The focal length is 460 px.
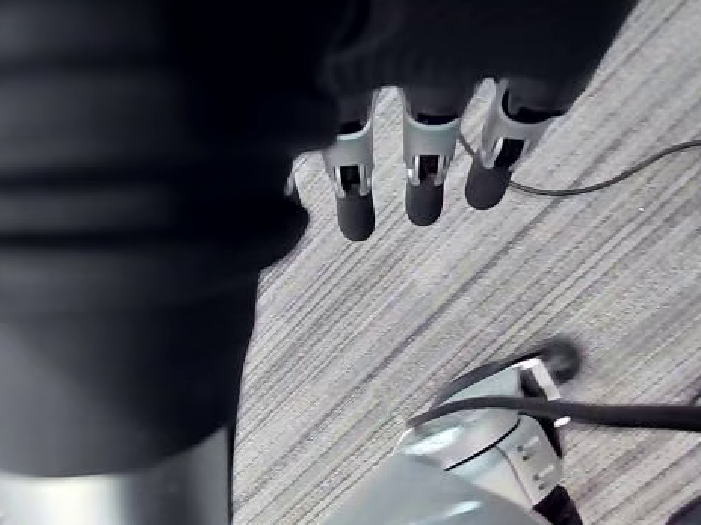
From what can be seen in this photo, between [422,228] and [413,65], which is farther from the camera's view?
[422,228]

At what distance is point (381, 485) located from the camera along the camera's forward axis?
0.257 metres

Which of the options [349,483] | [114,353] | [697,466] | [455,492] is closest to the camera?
[114,353]

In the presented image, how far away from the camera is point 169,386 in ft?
0.184

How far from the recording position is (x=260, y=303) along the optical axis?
2.288ft

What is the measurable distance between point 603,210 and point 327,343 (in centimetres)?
38.8

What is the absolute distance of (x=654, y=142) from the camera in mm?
526

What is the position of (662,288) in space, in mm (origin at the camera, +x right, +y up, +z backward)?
(351, -29, -502)

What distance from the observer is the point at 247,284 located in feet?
0.201

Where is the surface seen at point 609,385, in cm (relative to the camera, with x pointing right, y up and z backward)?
(29.9, -14.1, -50.5)

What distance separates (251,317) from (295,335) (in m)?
0.612

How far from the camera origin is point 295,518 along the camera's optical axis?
62.4cm

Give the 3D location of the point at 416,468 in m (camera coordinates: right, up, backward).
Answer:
(0.038, -0.119, -0.252)

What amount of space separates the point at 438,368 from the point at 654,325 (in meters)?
0.250

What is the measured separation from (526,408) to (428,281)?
1.081 feet

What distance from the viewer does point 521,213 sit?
56.8cm

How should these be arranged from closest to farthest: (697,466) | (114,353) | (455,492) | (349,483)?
(114,353) < (455,492) < (697,466) < (349,483)

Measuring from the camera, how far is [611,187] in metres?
0.536

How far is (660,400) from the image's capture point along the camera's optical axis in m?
0.489

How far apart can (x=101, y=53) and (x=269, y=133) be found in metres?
0.018

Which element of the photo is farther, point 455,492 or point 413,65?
point 455,492

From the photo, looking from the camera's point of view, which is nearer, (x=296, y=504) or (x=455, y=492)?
(x=455, y=492)

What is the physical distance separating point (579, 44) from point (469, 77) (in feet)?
0.061
